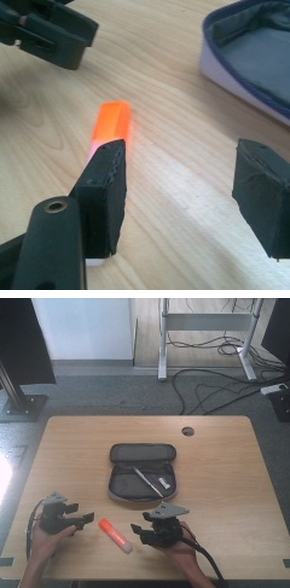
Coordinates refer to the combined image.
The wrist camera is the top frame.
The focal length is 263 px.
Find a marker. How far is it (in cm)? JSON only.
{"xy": [111, 127], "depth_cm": 18.8}
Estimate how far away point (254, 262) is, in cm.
13.1
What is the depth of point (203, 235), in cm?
14.4
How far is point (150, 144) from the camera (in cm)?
19.1
